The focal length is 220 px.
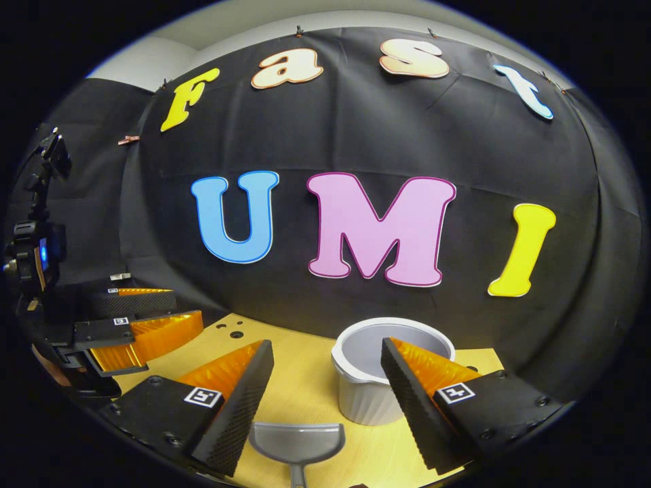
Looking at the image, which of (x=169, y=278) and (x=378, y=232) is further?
(x=169, y=278)

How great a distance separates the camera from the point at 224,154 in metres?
0.55

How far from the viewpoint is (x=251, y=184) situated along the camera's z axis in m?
0.55

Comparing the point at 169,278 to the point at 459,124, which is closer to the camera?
the point at 459,124

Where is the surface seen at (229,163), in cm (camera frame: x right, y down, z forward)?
(-28.2, -27.4, 55.5)

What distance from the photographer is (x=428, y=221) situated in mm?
455

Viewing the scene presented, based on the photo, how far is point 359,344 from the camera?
1.339 feet

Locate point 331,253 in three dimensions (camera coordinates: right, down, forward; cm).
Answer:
(1.7, 2.7, 55.6)

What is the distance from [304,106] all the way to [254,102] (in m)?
0.17

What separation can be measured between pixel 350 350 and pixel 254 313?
456 millimetres

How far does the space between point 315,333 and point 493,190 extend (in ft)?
2.33

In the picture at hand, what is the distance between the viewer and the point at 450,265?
0.47m

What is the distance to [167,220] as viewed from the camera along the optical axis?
2.284ft

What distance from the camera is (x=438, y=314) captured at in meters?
0.52

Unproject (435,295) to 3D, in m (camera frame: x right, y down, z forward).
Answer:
(0.295, 0.155, 0.510)

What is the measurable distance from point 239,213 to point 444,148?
57.7 centimetres

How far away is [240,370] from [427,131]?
0.55m

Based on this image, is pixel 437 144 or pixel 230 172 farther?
pixel 230 172

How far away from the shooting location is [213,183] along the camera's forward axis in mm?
580

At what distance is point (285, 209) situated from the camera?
0.56 meters

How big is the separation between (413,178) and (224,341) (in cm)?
78.1
